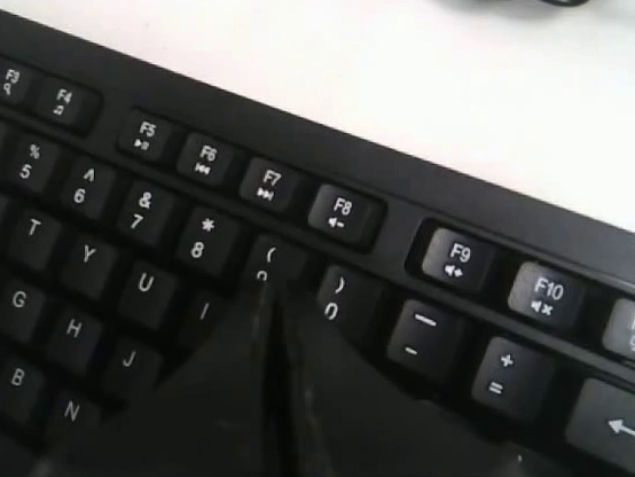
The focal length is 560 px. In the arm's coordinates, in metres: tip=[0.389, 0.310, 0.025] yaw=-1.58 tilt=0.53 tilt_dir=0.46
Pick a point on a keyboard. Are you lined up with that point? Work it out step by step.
Keyboard: pixel (28, 226)
Where the gripper would land: (290, 340)
Offset right in the picture ≈ -0.076 m
Offset up in the picture ≈ 0.027 m
Picture right, in the arm's axes = (cos(yaw), sin(yaw)) = (cos(-1.58), sin(-1.58)) = (-0.009, -1.000)
Picture up, in the arm's axes = (-sin(yaw), cos(yaw)) = (1.000, -0.009)
Move = offset right × picture right + offset up × picture up = -0.076 × (-0.009, -1.000) + 0.027 × (1.000, -0.009) = (0.028, 0.076) m
Goal = tip + move = (0.389, 0.310) + (0.028, 0.076) = (0.417, 0.386) m
Length of the move = √(0.028² + 0.076²) = 0.081 m
Lined up (within 0.02 m)? 0.081 ≥ 0.02, so no
